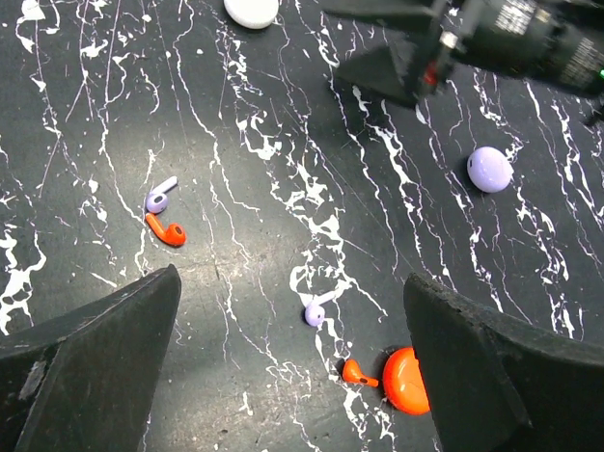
Q: point (78, 385) vs the bench at (233, 139), which is further away
1. point (78, 385)
2. the bench at (233, 139)
A: 2
Q: Now determine: point (340, 429) or point (140, 375), which is farther from the camera?
1. point (140, 375)
2. point (340, 429)
A: 2
Q: Tell me the distance between the lilac earbud at (160, 196) and the red pod at (407, 380).
1. 4.6 inches
2. 8.9 inches
3. 17.3 inches
A: 2
Q: need distance point (551, 375) to the bench at (233, 139)
1. 11.0 inches
2. 6.2 inches
A: 1
Q: point (561, 404) or the red pod at (407, 380) nearer to camera
1. point (561, 404)
2. the red pod at (407, 380)
A: 1
Q: When you look at this photo, can you tell me which of the two, point (181, 338) or point (551, 375), is positioned farther away from the camera that took it?
1. point (551, 375)
2. point (181, 338)
A: 2
